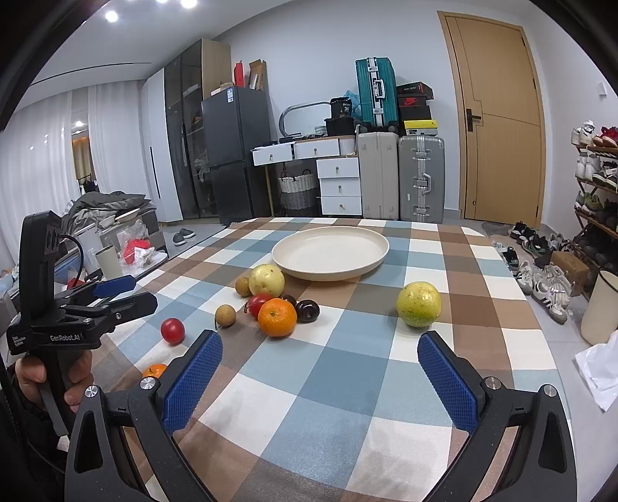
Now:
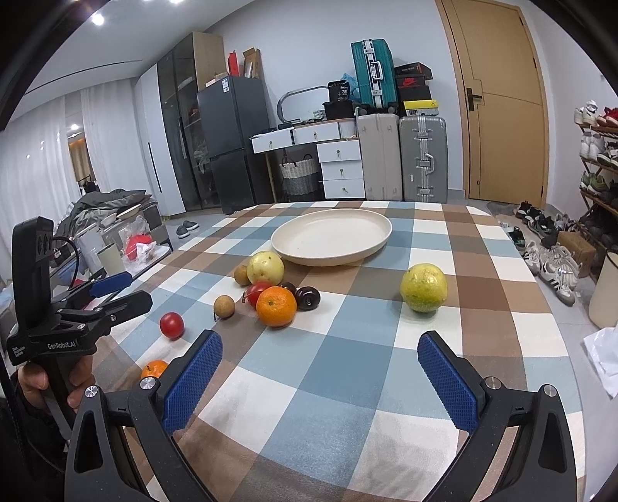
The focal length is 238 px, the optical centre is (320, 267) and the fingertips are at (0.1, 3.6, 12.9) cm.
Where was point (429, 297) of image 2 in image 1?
[424, 312]
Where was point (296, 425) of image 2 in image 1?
[295, 430]
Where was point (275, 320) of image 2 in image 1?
[276, 330]
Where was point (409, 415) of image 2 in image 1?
[404, 421]
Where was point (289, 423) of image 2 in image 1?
[289, 428]
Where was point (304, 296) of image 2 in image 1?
[305, 309]
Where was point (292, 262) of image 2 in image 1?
[292, 276]
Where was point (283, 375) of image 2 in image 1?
[283, 383]
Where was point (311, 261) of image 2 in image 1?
[310, 275]
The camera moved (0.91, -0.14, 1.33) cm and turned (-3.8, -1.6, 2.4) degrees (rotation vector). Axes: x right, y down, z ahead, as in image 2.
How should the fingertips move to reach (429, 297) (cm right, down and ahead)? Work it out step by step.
In image 1: (424, 312)
Lens distortion: small
Corrected for the turn = (424, 312) rotated by (3.8, 1.6, -2.4) degrees = (432, 292)
Shift in y = 292 - 297 = -5 px, too small to triangulate
Estimated depth ≈ 22.0 cm
Right of the camera ≈ 11.0 cm
Down from the camera ≈ 3.0 cm
From the fingertips = (right, down, depth) - fingertips = (11.0, 3.0, 22.0) - (0.1, 3.6, 12.9) = (10.9, -0.6, 9.1) cm
Between the fingers? no
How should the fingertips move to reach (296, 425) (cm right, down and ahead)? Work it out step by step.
In image 1: (295, 430)
Lens distortion: too large to triangulate
Estimated depth ≈ 15.9 cm
Right of the camera ≈ -1.9 cm
Down from the camera ≈ 12.7 cm
From the fingertips = (right, down, depth) - fingertips = (-1.9, 12.7, 15.9) - (0.1, 3.6, 12.9) = (-2.0, 9.1, 3.0) cm
Between the fingers? no
